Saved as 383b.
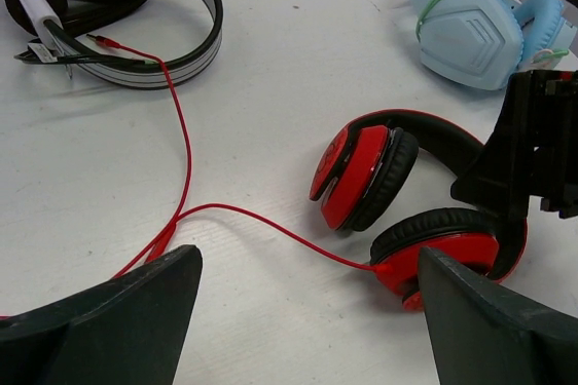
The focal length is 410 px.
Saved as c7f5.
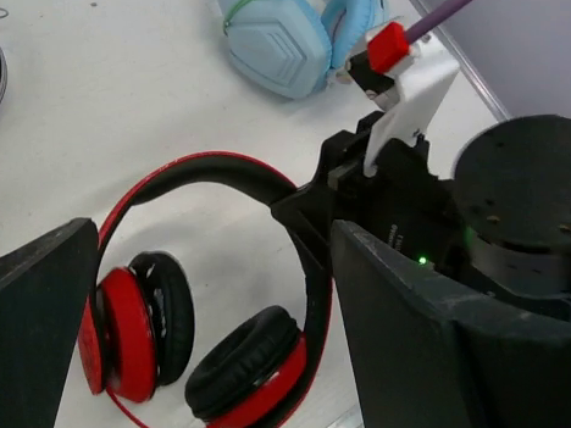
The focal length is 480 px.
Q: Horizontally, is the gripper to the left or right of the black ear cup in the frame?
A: right
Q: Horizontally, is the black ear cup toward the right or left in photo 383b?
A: right
